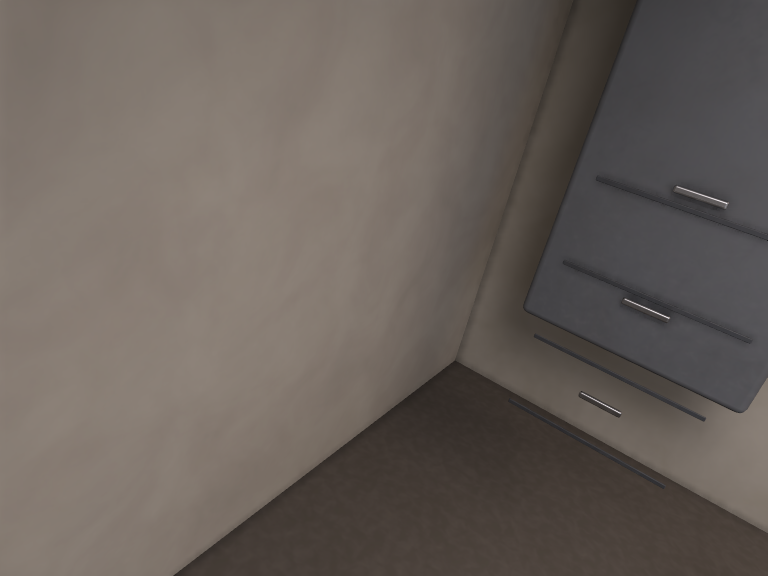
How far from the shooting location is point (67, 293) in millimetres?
1148

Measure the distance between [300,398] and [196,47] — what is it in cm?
131.1

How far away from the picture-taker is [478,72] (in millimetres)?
2168

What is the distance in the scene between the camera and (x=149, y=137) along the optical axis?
1149 mm

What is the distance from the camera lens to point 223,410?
1.75 meters

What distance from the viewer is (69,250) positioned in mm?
1112

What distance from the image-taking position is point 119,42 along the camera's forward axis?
3.347ft

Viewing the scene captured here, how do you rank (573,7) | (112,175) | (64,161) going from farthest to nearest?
(573,7) > (112,175) > (64,161)

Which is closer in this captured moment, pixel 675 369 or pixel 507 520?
pixel 675 369

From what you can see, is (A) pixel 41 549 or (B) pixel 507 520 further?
(B) pixel 507 520

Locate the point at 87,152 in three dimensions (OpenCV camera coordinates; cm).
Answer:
(-54.2, -24.8, 105.8)

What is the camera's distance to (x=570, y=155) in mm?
2802

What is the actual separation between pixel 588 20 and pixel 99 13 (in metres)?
2.27

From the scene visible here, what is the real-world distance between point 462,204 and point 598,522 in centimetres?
153.3

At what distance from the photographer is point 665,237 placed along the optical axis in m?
2.08

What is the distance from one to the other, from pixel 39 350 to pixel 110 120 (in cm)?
47.7

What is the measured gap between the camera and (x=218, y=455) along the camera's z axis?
1836 millimetres

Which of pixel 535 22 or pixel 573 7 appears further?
pixel 573 7

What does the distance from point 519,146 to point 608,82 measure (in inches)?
31.56

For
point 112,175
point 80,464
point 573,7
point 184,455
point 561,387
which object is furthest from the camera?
point 561,387

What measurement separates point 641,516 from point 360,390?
1.42 meters

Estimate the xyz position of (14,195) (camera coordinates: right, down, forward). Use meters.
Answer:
(-0.629, -0.157, 0.985)

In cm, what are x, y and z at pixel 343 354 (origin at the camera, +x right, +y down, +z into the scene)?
(-15.7, 25.9, 225.0)
